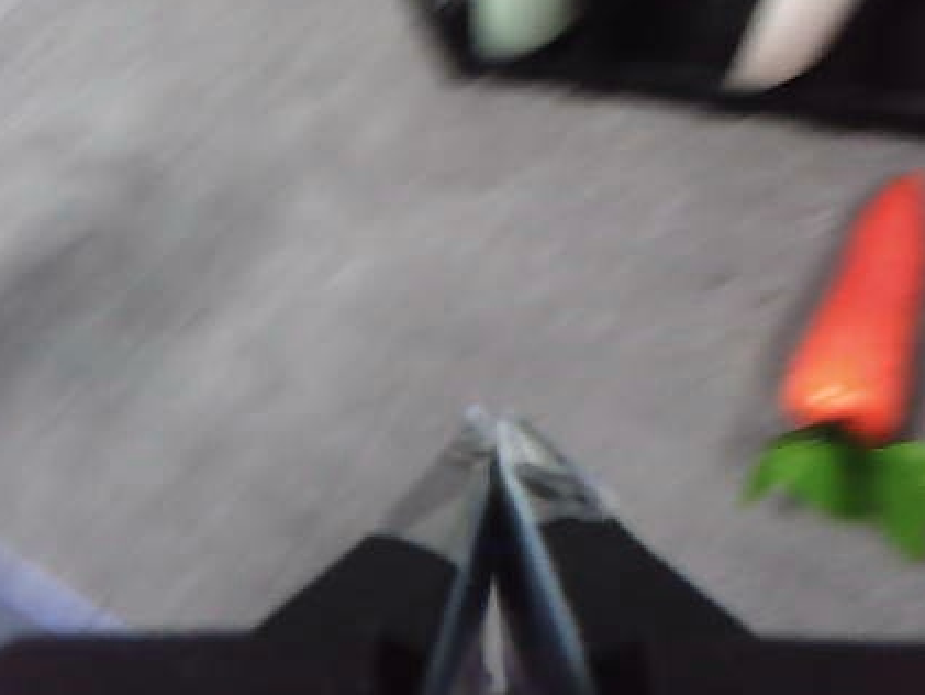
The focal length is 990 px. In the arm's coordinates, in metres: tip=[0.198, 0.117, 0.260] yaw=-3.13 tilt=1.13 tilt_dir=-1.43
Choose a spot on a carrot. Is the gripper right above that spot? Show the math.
Carrot: at (860, 309)
Going straight down, the gripper lands: below the image
Error right in the image ≈ 0.089 m
Error up in the image ≈ 0.169 m
Image right, in the arm's axes = (cos(yaw), sin(yaw)) = (cos(-3.13), sin(-3.13)) = (-1.000, -0.012)
Image up, in the arm's axes = (-sin(yaw), cos(yaw)) = (0.012, -1.000)
Move = error right × image right + error up × image up = 0.089 × (-1.000, -0.012) + 0.169 × (0.012, -1.000) = (-0.087, -0.170) m
New position = tip + move = (0.198, 0.117) + (-0.087, -0.170) = (0.111, -0.053) m
Length of the move = √((-0.087)² + (-0.170)²) = 0.191 m
Lined up (within 0.02 m)? 0.191 ≥ 0.02, so no
